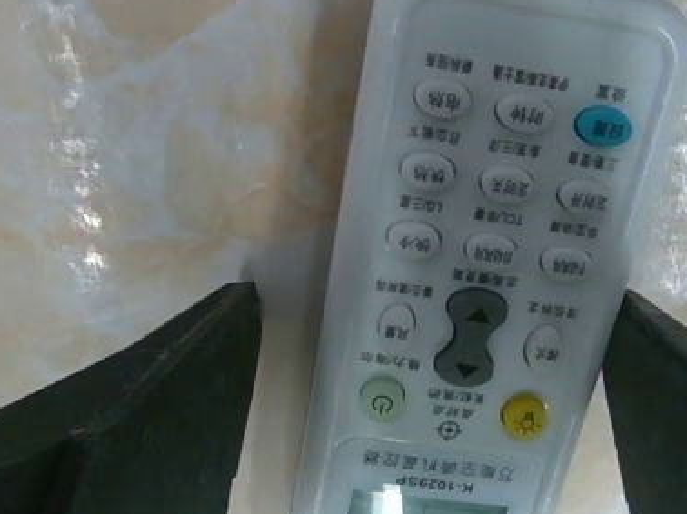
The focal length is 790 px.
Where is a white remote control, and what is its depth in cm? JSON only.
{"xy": [526, 71], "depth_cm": 11.5}
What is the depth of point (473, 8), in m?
0.112
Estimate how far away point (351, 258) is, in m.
0.126
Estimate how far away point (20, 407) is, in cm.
8.9
